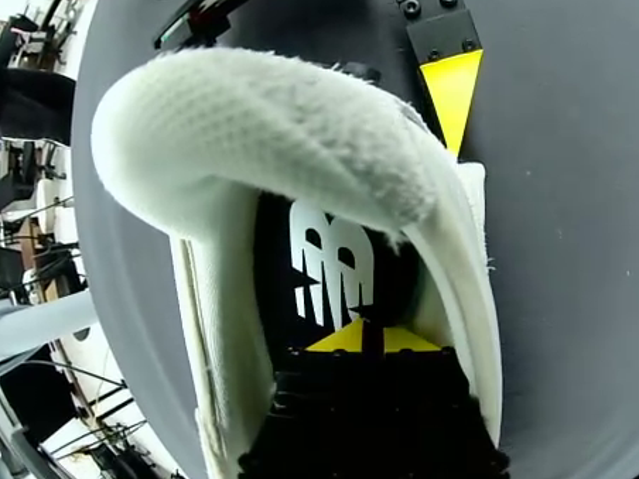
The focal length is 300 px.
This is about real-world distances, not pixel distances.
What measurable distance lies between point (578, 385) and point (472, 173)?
0.445 feet

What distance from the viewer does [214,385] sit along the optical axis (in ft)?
0.24

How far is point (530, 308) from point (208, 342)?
13.1 cm

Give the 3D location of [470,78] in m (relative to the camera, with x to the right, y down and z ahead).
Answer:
(0.043, -0.048, 0.070)

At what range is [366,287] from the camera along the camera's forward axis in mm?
114

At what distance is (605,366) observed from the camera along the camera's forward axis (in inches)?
3.69

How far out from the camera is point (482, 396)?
0.205ft

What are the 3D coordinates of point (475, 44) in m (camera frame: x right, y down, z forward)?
(0.042, -0.055, 0.062)

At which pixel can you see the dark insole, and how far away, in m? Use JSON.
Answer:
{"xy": [327, 264], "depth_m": 0.118}

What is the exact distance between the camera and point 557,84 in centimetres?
8.6

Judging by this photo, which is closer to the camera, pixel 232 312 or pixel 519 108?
pixel 232 312

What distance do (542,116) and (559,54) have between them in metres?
0.04

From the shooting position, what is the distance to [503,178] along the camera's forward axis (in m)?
0.11

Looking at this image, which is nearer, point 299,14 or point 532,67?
point 532,67

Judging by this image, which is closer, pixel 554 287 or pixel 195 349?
pixel 195 349

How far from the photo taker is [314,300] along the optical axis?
0.406ft

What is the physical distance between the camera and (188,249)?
6.9 cm
